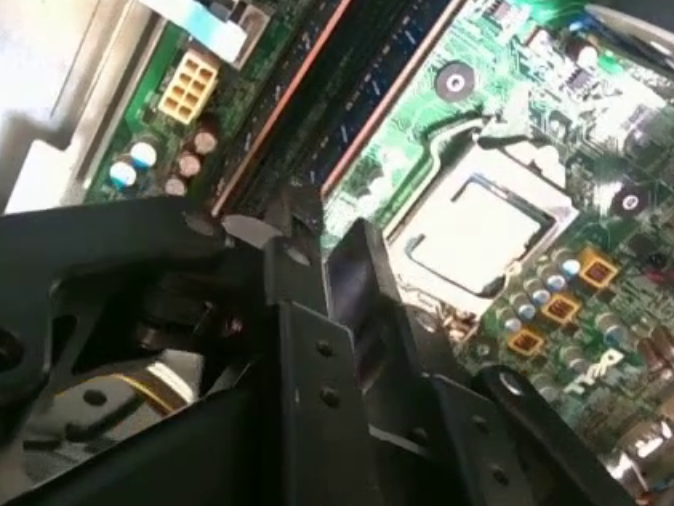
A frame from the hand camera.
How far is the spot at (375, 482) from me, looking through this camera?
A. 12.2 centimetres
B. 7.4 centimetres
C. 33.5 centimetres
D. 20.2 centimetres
B. 7.4 centimetres

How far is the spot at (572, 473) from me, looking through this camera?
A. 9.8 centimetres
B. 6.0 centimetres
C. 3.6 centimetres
A. 9.8 centimetres

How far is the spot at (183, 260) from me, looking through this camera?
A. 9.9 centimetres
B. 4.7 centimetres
A. 9.9 centimetres

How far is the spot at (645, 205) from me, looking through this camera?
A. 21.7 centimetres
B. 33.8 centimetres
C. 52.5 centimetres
A. 21.7 centimetres

